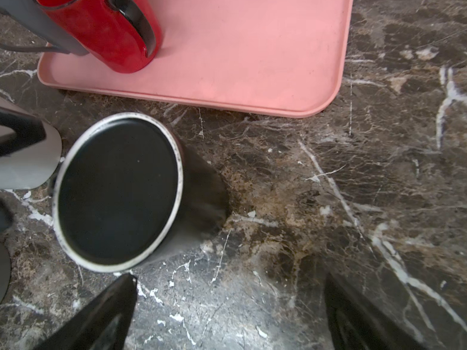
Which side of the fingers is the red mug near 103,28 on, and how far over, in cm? 12 centimeters to the left
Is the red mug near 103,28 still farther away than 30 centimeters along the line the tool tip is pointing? no
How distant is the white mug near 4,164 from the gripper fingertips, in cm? 25 centimeters
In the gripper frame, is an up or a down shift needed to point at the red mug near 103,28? up
